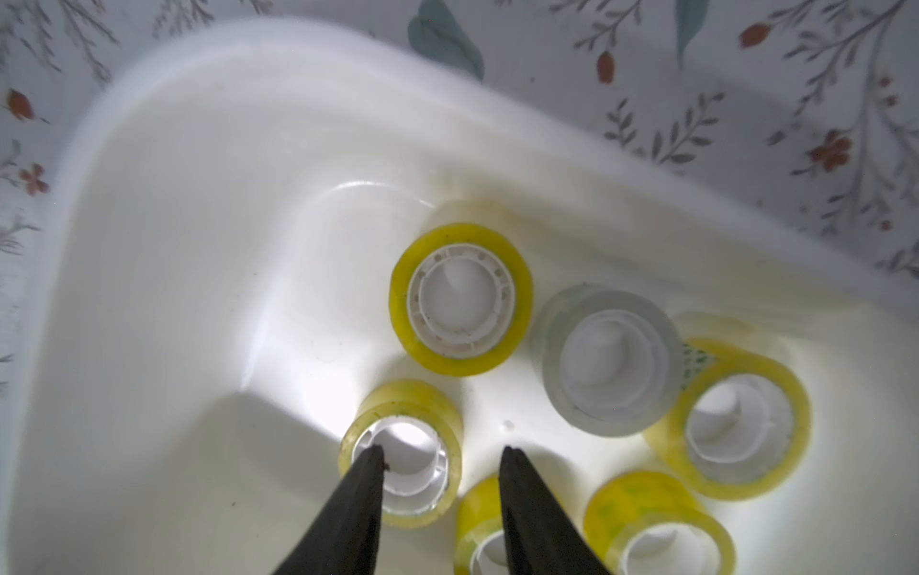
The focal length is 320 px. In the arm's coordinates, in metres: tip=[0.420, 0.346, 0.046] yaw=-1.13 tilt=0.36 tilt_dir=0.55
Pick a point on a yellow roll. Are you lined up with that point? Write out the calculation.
Yellow roll: at (402, 448)
Where the gripper would land: (451, 432)
Error right in the picture ≈ -0.021 m
Error up in the picture ≈ -0.016 m
Picture right, in the arm's axes = (cos(yaw), sin(yaw)) = (cos(-1.13), sin(-1.13)) = (0.427, -0.904)
Picture up, in the arm's axes = (-sin(yaw), cos(yaw)) = (0.904, 0.427)
Move = error right × picture right + error up × picture up = -0.021 × (0.427, -0.904) + (-0.016) × (0.904, 0.427) = (-0.023, 0.012) m
New position = tip + move = (0.420, 0.346) + (-0.023, 0.012) = (0.397, 0.358) m
Length of the move = √((-0.023)² + 0.012²) = 0.026 m
Lined up (within 0.02 m)? 0.026 ≥ 0.02, so no
